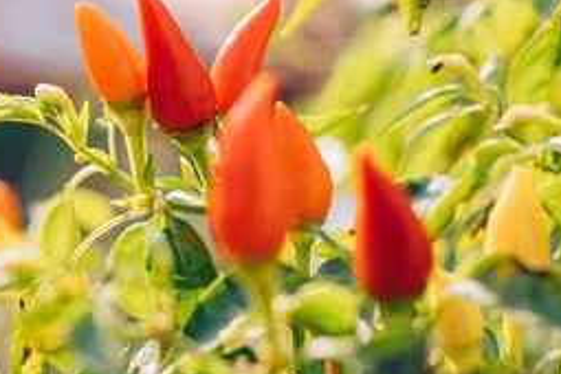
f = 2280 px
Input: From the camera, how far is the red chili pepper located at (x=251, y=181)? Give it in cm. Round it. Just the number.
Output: 39
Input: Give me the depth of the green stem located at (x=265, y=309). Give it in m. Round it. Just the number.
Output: 0.39
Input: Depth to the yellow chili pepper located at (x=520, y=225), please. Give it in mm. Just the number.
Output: 409
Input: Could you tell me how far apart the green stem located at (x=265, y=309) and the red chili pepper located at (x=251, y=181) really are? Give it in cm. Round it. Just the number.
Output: 2
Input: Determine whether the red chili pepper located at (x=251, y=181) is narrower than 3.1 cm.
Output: yes
